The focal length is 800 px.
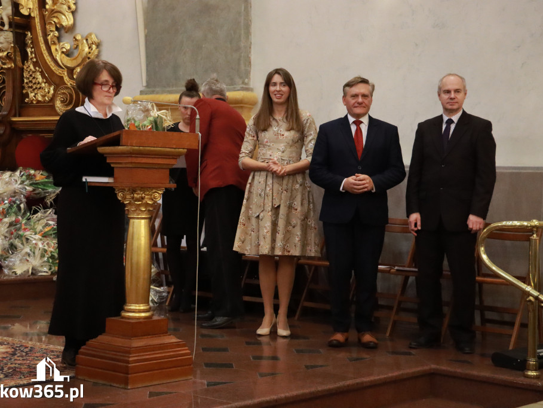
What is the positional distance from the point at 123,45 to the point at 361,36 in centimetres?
298

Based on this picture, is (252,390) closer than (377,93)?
Yes

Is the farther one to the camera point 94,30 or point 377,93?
point 94,30

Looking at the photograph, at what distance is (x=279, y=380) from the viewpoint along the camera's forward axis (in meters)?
4.18

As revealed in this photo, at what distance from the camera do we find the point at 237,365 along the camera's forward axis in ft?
14.9

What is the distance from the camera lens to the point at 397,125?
21.4 feet

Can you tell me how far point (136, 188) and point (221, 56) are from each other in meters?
3.85

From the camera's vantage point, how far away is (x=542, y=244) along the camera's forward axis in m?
5.61

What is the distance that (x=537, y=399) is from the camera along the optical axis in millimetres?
4333

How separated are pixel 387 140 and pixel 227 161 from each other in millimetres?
1166

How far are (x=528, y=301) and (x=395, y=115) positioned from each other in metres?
2.41

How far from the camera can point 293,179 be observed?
17.9ft

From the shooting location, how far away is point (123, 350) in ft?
13.0

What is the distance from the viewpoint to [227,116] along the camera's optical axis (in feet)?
18.9

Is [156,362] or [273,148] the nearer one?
[156,362]

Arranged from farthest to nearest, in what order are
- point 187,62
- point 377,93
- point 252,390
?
point 187,62
point 377,93
point 252,390

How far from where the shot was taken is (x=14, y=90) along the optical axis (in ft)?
29.9

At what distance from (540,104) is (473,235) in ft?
4.29

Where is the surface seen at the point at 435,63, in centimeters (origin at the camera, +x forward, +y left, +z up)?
(632, -129, 111)

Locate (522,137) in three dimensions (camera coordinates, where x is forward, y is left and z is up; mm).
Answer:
(5887, -1842, 489)

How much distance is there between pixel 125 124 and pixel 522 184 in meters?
3.07

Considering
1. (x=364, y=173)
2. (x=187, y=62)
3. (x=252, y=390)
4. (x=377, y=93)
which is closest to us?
(x=252, y=390)

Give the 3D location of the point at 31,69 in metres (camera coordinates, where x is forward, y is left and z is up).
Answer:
(9.13, 2.76, 1.54)
